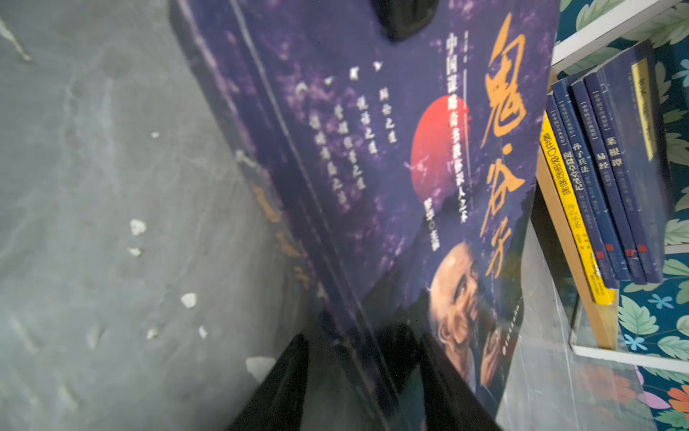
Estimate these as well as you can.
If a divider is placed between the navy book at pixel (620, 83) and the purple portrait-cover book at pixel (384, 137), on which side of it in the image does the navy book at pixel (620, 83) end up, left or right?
Right
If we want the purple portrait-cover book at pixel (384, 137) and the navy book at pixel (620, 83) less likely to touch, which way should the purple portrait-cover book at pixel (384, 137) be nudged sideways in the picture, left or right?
Left
